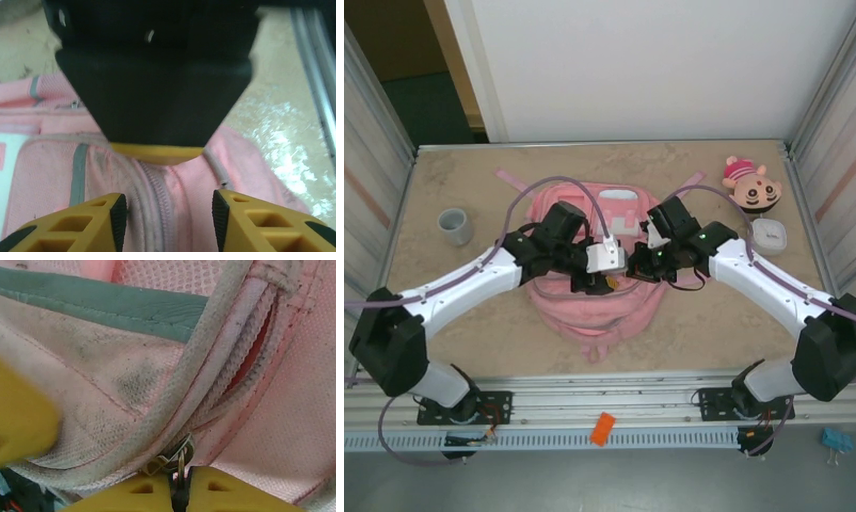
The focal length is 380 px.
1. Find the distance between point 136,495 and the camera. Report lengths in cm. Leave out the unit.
7.9
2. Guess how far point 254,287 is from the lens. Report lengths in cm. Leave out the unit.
9.6
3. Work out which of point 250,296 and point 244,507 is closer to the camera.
point 244,507
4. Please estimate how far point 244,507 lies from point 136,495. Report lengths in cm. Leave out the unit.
2.1
